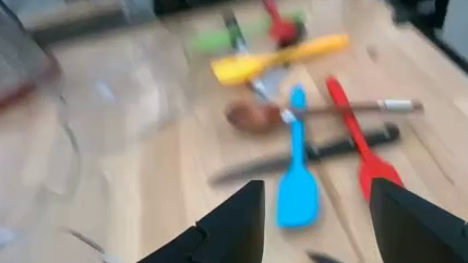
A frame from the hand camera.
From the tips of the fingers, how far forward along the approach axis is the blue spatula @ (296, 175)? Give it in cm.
Roughly 22.0 cm.
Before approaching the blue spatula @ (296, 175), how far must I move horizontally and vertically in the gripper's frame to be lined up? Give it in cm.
0.3 cm to the right, then 10.8 cm down.
